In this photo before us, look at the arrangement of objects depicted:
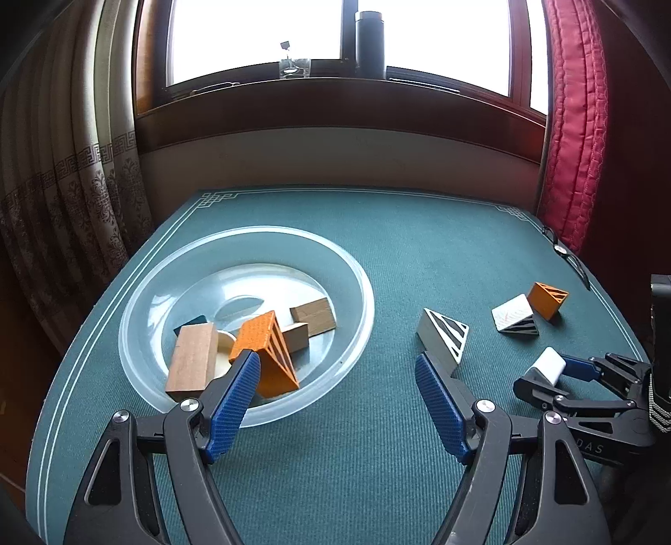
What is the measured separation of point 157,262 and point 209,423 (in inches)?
12.06

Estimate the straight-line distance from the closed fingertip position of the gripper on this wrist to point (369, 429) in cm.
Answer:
6.9

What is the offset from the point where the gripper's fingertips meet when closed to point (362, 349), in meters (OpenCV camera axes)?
(0.017, 0.008, 0.031)

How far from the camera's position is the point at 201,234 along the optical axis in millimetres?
338

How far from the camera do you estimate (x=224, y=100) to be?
0.41m

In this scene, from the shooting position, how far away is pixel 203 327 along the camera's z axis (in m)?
0.16

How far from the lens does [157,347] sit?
0.598 feet

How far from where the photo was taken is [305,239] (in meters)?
0.27

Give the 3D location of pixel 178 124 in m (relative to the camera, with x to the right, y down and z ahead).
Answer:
(-0.365, -0.370, 0.430)

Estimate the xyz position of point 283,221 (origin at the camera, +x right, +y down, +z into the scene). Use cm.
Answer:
(-7.7, -9.0, 36.5)

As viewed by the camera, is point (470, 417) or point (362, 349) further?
point (362, 349)

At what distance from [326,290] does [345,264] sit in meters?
0.03

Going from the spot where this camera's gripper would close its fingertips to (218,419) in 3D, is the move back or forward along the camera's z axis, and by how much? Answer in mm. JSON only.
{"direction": "back", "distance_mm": 64}

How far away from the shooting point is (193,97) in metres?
0.40

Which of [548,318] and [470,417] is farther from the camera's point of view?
[548,318]

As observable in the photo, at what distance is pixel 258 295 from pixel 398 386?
0.501 feet

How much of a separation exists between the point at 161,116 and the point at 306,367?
0.65 metres

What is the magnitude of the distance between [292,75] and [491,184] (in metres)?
0.52

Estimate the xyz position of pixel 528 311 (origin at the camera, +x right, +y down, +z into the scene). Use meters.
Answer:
(0.186, 0.027, 0.197)

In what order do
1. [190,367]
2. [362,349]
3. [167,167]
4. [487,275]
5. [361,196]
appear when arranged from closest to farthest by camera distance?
1. [190,367]
2. [362,349]
3. [487,275]
4. [361,196]
5. [167,167]

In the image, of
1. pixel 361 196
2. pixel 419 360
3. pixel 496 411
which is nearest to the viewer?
pixel 496 411

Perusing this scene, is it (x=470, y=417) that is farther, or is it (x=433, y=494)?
(x=433, y=494)

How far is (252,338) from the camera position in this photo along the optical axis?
15.4 cm

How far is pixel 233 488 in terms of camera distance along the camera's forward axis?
0.365 feet

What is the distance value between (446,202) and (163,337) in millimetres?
502

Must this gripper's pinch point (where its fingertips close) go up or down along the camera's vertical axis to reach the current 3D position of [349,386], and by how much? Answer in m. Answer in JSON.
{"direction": "down", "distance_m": 0.040}

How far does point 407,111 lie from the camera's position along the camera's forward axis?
0.43 meters
